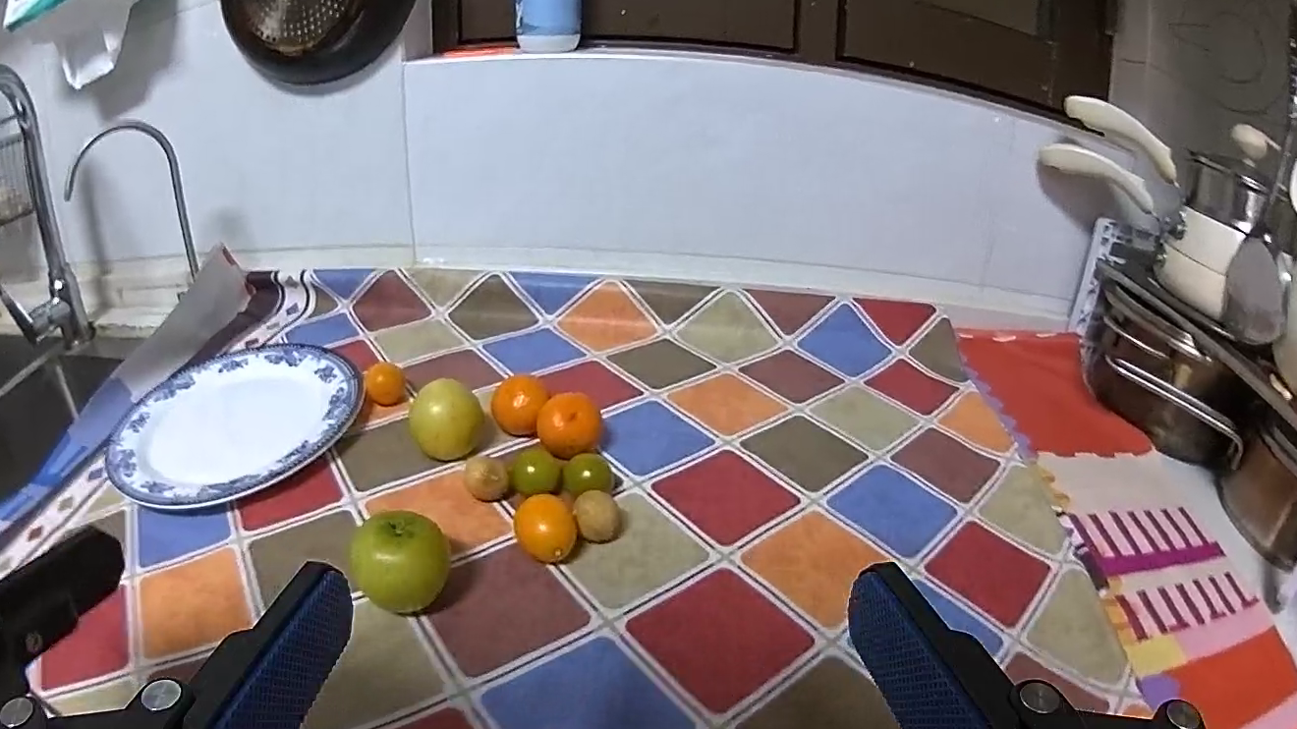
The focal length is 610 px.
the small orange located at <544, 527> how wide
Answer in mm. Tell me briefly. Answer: About 33 mm, judging by the image.
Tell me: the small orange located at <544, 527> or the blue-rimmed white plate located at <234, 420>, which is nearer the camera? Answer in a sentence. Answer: It looks like the small orange is nearer.
